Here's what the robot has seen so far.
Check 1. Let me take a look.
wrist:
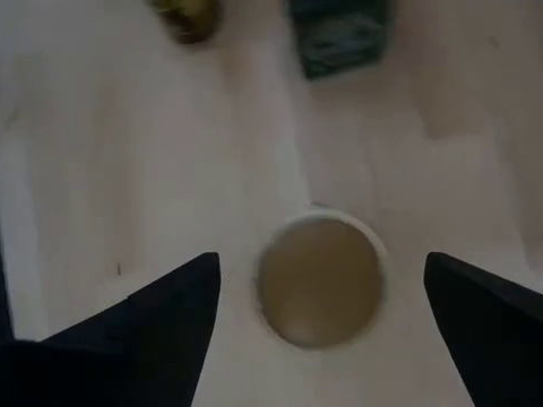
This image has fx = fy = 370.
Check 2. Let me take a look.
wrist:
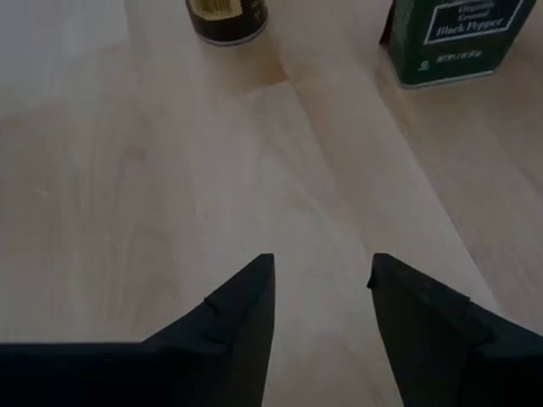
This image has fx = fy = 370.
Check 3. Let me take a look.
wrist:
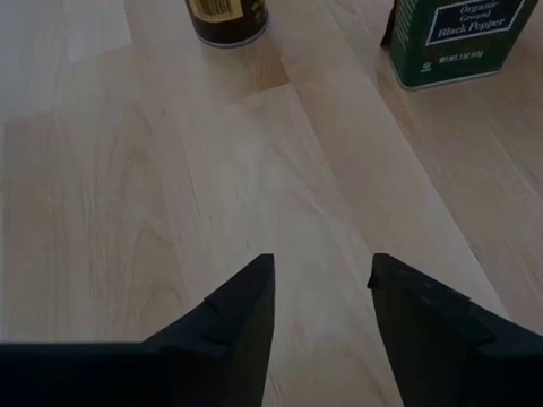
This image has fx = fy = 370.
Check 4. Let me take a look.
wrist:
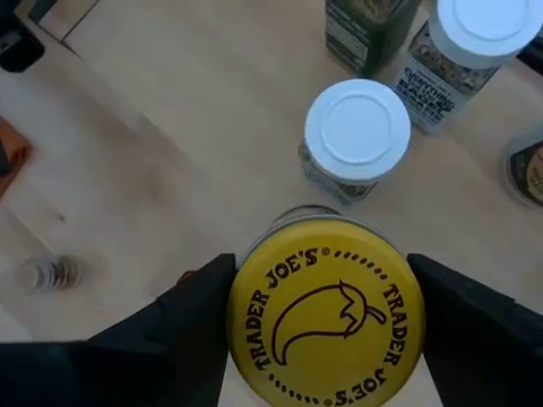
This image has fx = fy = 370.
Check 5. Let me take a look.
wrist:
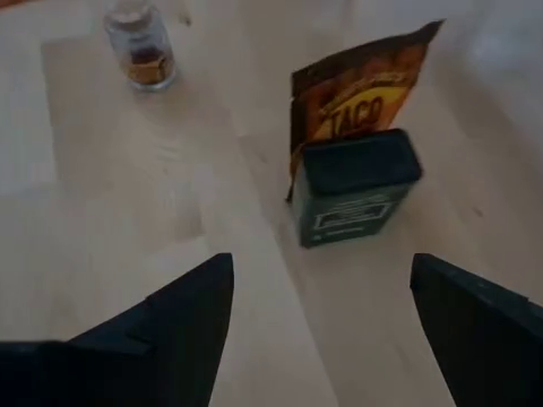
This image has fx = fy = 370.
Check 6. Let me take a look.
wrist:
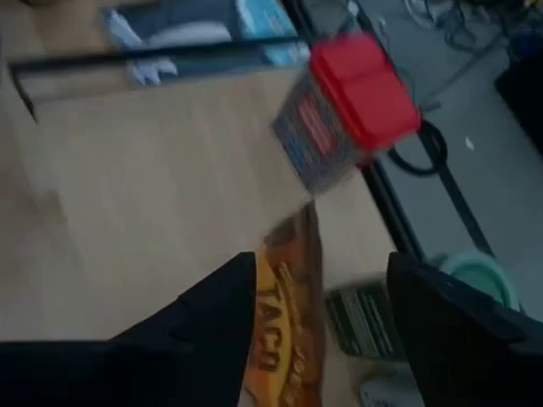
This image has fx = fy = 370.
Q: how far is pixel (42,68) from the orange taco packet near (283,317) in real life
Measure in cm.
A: ~18.5 cm
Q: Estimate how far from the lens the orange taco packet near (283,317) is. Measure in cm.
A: ~13.0 cm
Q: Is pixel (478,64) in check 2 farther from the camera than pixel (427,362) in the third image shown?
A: Yes
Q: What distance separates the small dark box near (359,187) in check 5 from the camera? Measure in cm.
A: ~17.4 cm
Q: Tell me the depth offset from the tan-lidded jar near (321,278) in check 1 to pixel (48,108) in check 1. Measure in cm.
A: ~16.0 cm
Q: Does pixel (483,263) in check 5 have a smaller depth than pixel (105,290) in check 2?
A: No
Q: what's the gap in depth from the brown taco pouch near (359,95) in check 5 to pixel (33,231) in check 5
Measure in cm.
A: ~6.9 cm
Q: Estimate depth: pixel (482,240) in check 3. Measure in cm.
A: ~16.2 cm
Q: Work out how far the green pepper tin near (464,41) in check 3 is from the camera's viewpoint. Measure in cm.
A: ~17.6 cm
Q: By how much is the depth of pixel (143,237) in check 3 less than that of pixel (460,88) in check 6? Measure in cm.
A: 158.8 cm
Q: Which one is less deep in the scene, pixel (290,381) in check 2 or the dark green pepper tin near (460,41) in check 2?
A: Pixel (290,381) in check 2
